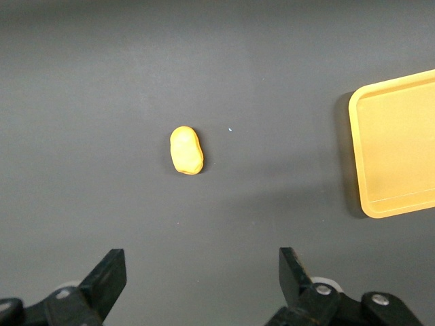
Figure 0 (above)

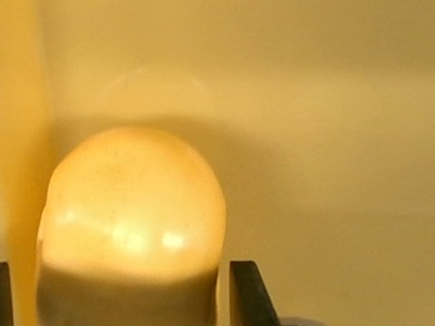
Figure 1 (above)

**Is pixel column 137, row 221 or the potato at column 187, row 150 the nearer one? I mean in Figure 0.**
the potato at column 187, row 150

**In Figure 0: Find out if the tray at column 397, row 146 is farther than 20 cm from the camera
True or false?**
true

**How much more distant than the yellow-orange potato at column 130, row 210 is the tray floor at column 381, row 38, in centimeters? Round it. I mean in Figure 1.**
approx. 3 cm

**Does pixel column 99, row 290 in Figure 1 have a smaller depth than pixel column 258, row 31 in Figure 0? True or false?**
true

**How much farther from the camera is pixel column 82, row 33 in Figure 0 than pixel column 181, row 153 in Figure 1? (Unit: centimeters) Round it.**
34 cm

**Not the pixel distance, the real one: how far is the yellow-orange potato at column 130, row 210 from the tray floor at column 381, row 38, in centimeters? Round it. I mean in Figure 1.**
approx. 9 cm

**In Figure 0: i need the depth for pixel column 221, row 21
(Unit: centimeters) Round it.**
approx. 48 cm

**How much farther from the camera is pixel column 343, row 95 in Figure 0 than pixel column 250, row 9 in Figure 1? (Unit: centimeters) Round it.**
34 cm

